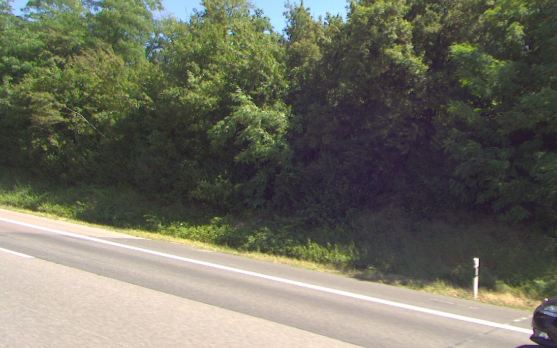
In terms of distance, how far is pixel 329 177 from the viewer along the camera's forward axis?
2081 cm

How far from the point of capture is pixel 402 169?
65.9 ft

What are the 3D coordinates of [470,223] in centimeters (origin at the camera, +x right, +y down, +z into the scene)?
(692, 169, 1723)

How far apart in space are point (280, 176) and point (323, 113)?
3606 mm

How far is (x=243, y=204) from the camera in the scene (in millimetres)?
23848

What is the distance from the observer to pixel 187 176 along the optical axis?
2572 centimetres

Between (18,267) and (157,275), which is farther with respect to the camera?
(157,275)

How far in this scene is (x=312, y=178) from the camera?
22.0 m

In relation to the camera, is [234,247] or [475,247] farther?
[234,247]

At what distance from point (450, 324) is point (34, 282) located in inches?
266

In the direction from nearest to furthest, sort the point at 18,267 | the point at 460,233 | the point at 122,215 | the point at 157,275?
the point at 18,267
the point at 157,275
the point at 460,233
the point at 122,215

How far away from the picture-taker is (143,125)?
29.9 meters

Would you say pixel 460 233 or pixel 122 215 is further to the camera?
pixel 122 215

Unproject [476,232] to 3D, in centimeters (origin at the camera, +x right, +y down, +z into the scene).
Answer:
(698, 197, 1682)

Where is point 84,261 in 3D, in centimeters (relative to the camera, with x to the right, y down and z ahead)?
(-421, 188, 1176)

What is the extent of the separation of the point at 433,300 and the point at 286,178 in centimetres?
1233

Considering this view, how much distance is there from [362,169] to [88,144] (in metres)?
19.4

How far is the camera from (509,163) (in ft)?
51.3

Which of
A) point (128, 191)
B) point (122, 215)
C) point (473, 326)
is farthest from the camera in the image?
point (128, 191)

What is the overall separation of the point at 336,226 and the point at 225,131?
6.90 metres

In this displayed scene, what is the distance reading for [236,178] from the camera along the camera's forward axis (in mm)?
24529

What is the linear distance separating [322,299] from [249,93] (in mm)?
16561

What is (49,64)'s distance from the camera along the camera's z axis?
40.6 meters
